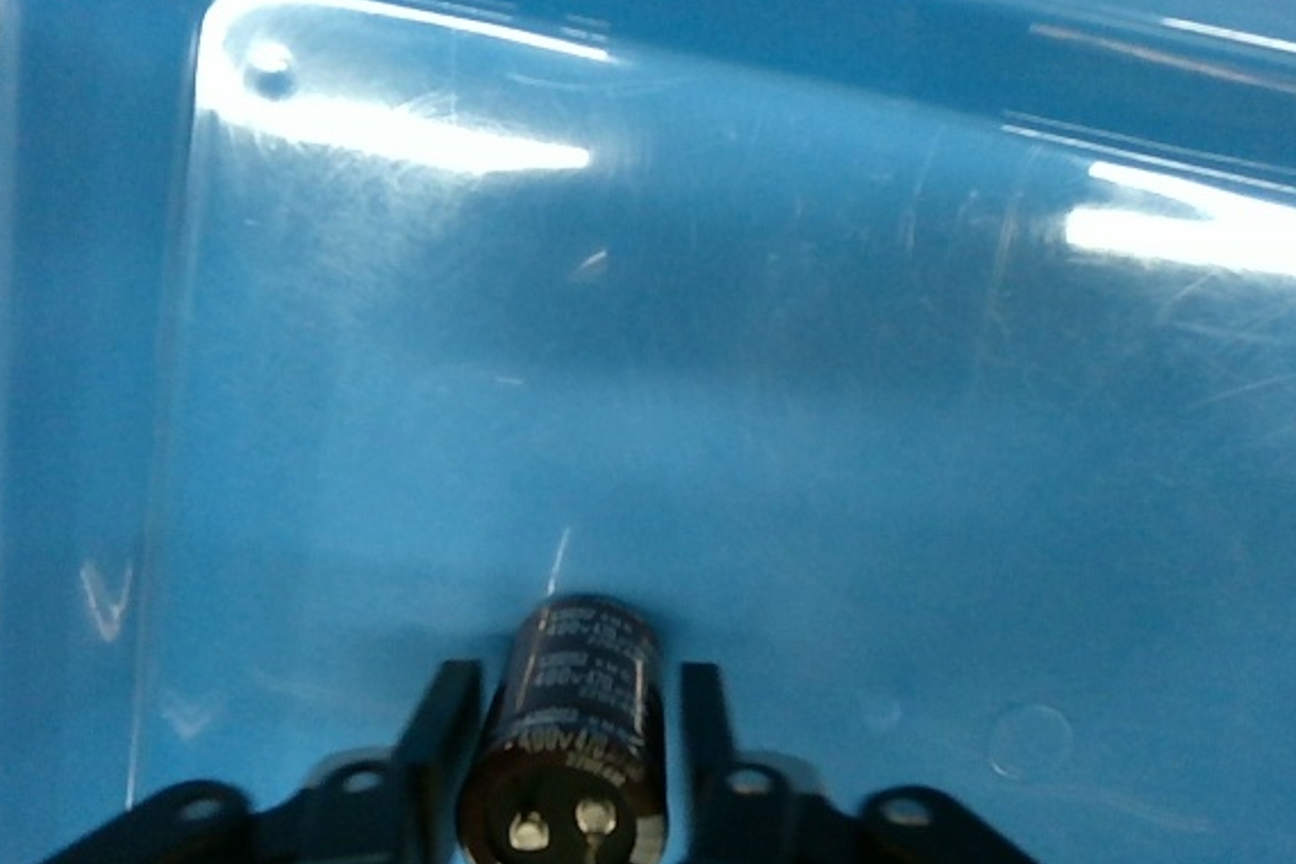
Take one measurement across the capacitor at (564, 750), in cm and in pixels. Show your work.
Actual size: about 2.8 cm
Opposite edges: (487, 724), (665, 786)
Apparent size = sqrt((665 - 487)^2 + (786 - 724)^2) = 188 px
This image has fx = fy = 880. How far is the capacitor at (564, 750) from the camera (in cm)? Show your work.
Depth = focal length * actual size / apparent size = 880 * 2.8 / 188 = 13.1 cm
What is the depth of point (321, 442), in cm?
15.9
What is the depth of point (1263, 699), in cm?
16.6
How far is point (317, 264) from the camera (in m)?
0.151
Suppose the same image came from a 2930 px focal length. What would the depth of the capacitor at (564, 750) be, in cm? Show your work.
Depth = focal length * actual size / apparent size = 2930 * 2.8 / 188 = 43.6 cm
